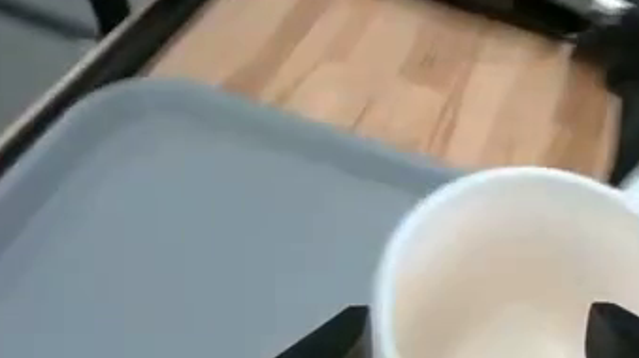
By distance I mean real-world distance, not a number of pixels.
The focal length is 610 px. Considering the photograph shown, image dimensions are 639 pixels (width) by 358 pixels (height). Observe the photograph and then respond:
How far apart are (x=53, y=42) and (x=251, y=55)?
1472 millimetres

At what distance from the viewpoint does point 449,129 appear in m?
0.449

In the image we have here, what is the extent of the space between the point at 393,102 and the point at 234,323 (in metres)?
0.204

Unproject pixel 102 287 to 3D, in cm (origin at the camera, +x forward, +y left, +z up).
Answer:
(38.2, 12.4, -6.4)

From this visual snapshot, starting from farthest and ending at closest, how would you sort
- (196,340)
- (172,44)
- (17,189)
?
(172,44) → (17,189) → (196,340)

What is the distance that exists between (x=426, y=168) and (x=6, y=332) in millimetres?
261

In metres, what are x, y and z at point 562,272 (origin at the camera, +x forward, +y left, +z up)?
(0.169, -0.071, -0.027)

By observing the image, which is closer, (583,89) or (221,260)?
(221,260)

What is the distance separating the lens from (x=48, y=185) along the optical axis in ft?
1.366

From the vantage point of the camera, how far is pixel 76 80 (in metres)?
0.457

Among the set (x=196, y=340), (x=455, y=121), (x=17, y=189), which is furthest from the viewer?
(x=455, y=121)

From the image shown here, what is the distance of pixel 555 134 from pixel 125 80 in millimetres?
315

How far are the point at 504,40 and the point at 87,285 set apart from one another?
363 mm

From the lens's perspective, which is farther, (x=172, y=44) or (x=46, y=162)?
(x=172, y=44)

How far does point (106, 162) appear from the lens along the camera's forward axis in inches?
17.11

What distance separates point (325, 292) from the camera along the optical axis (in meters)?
0.371

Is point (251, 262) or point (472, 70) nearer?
point (251, 262)

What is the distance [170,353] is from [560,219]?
0.846ft

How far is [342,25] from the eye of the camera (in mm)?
521

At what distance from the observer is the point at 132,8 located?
524 mm

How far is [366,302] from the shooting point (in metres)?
0.365

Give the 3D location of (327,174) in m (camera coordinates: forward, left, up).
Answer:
(0.423, -0.007, 0.003)

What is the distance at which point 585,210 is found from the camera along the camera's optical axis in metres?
0.160
